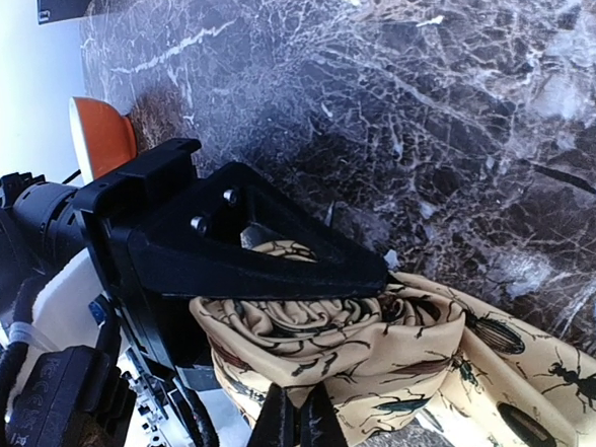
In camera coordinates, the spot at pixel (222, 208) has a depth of 121 millimeters.
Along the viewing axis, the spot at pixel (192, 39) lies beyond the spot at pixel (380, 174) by 64 millimeters.
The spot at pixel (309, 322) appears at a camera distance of 97 millimeters.
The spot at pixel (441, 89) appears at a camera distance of 84 millimeters.
